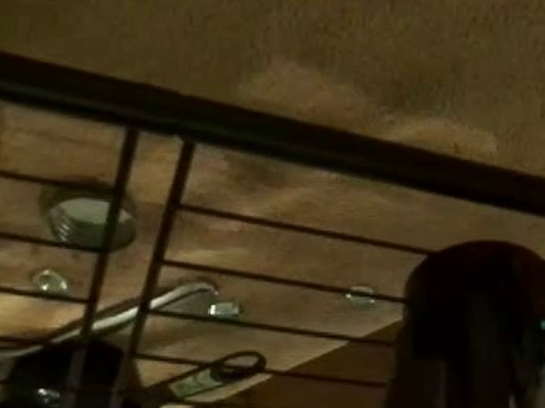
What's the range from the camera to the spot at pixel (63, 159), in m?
0.546m or so.

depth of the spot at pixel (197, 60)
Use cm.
Its depth is about 49.6cm.

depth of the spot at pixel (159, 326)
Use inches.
Looks like 25.4in.

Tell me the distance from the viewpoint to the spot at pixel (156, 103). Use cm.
Roughly 33.0cm.

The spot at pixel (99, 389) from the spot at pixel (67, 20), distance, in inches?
About 10.3in apart.

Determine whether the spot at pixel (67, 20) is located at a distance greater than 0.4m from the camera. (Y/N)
Y

